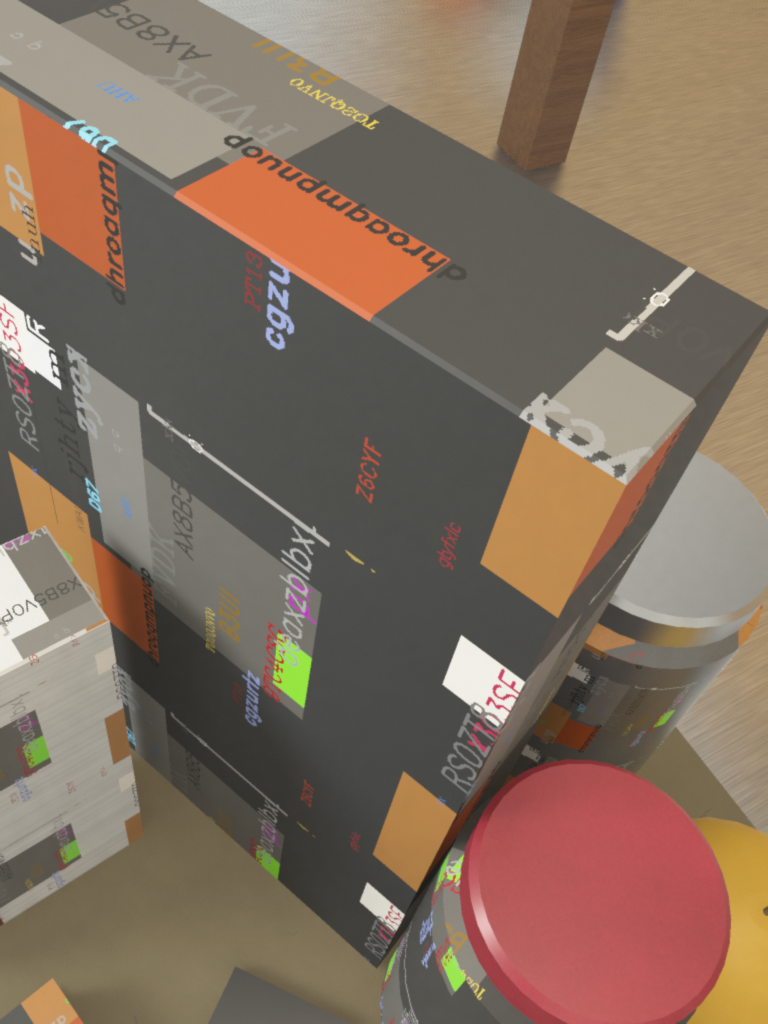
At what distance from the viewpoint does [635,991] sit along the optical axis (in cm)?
21.6

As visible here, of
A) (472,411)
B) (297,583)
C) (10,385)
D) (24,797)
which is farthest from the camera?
(24,797)

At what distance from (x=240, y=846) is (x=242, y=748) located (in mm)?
85

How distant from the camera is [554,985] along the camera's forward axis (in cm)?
21.5

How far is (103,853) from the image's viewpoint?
35.1 cm

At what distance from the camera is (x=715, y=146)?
6.667ft

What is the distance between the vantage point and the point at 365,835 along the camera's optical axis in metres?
0.278

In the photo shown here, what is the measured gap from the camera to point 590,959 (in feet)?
0.719

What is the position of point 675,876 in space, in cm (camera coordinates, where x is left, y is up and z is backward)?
(-7.1, -8.9, -23.4)

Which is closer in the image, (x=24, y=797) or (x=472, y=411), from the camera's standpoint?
(x=472, y=411)

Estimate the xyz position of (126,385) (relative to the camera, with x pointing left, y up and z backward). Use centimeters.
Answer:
(5.7, 2.8, -21.3)

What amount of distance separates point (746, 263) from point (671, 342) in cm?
178.8

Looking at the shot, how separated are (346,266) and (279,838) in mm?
233

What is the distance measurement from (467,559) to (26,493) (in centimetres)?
17.5

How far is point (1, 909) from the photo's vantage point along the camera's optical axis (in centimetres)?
32.9

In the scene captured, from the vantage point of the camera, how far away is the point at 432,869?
0.912ft

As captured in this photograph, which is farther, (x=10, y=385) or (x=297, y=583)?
(x=10, y=385)

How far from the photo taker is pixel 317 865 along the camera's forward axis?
321 millimetres

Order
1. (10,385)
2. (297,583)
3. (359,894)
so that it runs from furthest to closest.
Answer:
1. (359,894)
2. (10,385)
3. (297,583)

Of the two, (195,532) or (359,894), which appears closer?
(195,532)

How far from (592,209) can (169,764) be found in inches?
65.70

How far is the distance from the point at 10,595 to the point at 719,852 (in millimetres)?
235

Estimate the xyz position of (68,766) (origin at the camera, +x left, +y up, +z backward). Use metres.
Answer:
(0.094, -0.076, -0.287)
